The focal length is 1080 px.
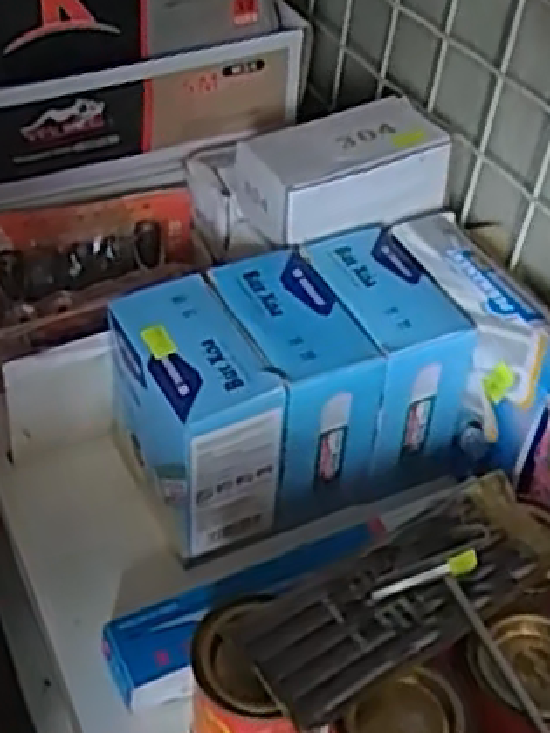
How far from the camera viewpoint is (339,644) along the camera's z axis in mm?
453

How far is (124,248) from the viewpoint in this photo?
0.64 meters

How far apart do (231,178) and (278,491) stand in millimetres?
197

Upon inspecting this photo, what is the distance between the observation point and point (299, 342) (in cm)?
52.8

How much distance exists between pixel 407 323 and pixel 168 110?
21.8 centimetres

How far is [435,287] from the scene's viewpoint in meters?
0.57

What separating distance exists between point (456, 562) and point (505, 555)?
0.117 ft

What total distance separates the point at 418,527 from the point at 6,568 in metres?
0.52

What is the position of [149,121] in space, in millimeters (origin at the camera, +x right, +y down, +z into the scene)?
(-78, -152, 652)

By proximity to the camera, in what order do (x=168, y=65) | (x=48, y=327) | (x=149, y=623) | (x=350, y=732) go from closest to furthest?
(x=350, y=732)
(x=149, y=623)
(x=48, y=327)
(x=168, y=65)

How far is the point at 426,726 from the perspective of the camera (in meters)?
0.45

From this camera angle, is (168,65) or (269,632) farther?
(168,65)

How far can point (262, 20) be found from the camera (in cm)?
67.1

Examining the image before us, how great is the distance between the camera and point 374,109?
633mm

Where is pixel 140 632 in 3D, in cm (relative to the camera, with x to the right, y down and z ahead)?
(-6.3, 12.2, 50.9)

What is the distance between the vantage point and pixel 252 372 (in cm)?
50.6

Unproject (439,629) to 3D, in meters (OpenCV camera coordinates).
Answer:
(0.067, 0.107, 0.460)

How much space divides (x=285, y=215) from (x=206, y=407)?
0.14m

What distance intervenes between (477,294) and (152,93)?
233 millimetres

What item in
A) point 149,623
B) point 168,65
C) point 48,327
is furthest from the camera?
point 168,65

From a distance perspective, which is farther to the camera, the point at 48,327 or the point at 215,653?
the point at 48,327

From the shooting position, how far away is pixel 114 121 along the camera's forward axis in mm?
639

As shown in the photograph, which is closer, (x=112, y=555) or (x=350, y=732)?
(x=350, y=732)
